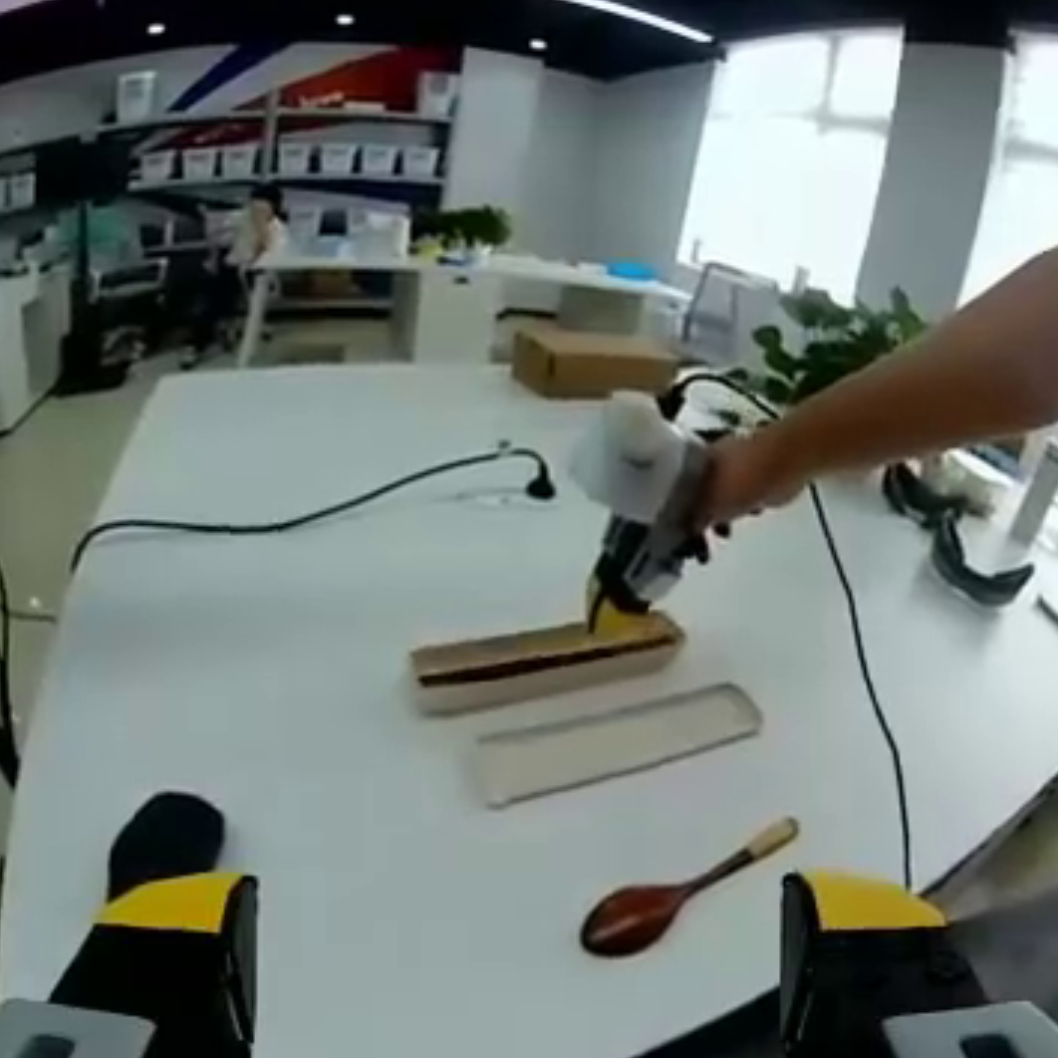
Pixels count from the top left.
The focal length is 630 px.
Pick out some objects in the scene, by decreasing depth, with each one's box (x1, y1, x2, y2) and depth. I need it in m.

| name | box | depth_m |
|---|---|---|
| gray office chair | [678, 263, 783, 368] | 3.120 |
| green potted plant | [415, 206, 511, 257] | 3.065 |
| cardboard box | [511, 326, 678, 400] | 1.094 |
| green potted plant | [732, 287, 926, 406] | 1.010 |
| beige rectangular box | [409, 613, 684, 714] | 0.479 |
| beige rectangular box | [472, 684, 762, 807] | 0.437 |
| brown wooden spoon | [580, 816, 798, 956] | 0.328 |

